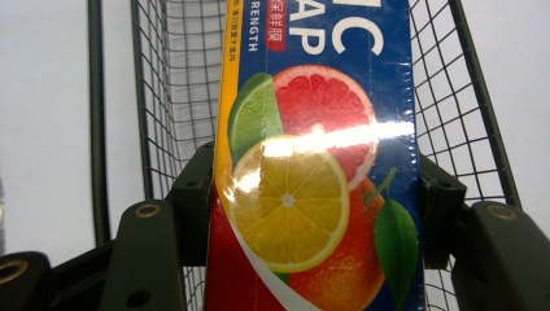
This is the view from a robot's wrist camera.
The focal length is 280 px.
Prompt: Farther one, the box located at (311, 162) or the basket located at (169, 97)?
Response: The basket sits farther back.

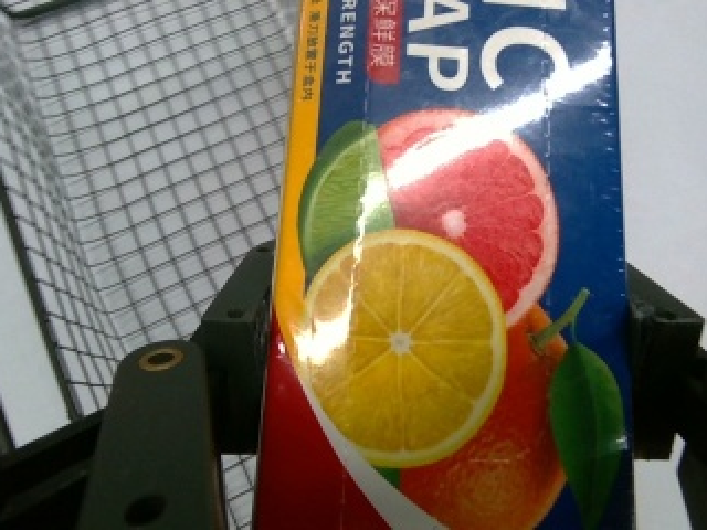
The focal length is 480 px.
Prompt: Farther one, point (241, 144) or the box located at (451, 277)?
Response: Point (241, 144) sits farther back.

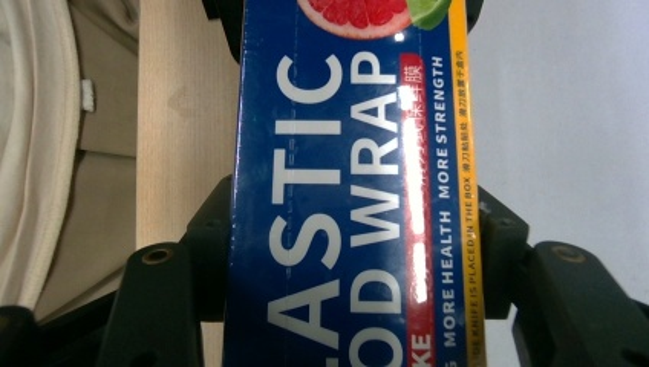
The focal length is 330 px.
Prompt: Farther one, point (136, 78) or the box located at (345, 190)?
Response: Point (136, 78) sits farther back.

